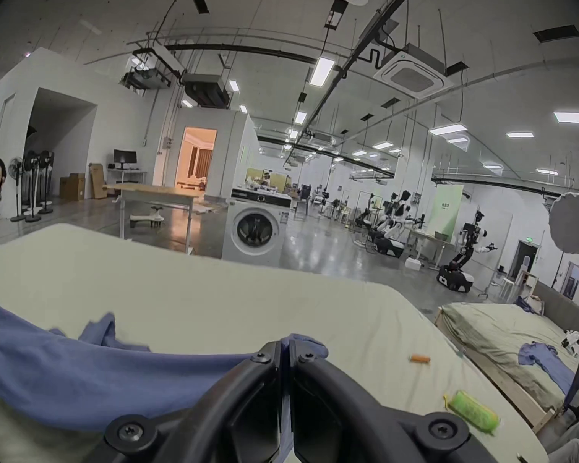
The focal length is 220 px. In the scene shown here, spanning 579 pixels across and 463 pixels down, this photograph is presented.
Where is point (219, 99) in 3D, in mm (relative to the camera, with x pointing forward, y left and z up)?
(5425, 2014, 3869)

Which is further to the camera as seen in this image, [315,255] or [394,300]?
[315,255]

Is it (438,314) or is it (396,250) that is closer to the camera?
(438,314)

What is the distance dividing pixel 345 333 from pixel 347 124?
9654 millimetres

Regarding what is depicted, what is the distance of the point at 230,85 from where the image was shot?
767.4 cm

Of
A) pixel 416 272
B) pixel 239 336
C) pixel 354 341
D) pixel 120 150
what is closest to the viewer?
pixel 239 336

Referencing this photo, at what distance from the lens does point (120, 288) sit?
512 mm

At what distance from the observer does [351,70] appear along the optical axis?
5446 mm

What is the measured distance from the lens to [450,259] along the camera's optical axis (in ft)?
13.350

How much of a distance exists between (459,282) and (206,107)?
798.6 centimetres

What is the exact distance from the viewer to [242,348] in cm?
44.2

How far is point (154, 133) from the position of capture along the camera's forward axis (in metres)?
5.234

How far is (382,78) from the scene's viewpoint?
9.683 feet

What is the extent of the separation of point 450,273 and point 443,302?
93.5 cm

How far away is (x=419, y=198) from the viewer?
6.255m

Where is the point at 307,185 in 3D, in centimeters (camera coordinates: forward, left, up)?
(804.5, -67.1, 173.6)

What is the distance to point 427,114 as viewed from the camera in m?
5.735

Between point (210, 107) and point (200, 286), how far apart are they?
23.227ft

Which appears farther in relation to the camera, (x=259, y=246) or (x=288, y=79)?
(x=288, y=79)

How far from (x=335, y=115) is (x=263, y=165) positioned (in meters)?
3.843

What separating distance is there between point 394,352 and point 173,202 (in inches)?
77.88

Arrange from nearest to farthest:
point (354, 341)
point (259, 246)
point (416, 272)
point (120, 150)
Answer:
point (354, 341), point (259, 246), point (416, 272), point (120, 150)

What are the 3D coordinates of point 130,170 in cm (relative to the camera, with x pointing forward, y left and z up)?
(474.8, 427.0, 173.8)
